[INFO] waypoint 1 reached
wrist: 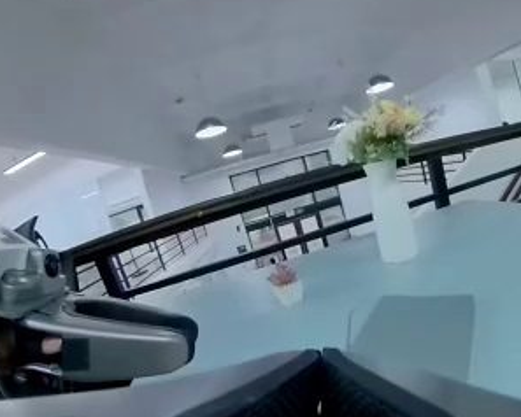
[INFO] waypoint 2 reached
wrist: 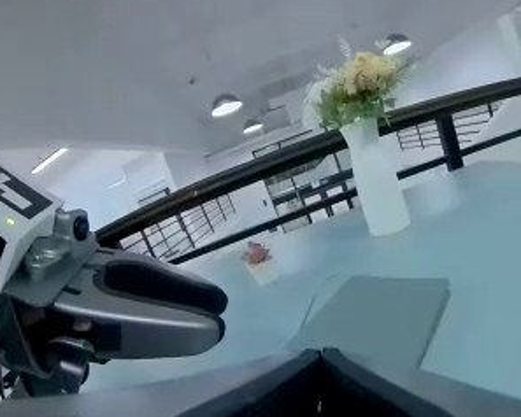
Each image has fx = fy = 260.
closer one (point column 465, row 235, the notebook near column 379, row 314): the notebook near column 379, row 314
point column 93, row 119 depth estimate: 328 cm
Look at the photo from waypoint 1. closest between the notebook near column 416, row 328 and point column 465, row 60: the notebook near column 416, row 328
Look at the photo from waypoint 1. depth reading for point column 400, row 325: 31 cm
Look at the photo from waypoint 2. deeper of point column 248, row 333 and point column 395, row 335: point column 248, row 333
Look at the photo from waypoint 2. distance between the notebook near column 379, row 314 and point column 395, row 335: 4 cm
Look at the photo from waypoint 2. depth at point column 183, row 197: 97 cm
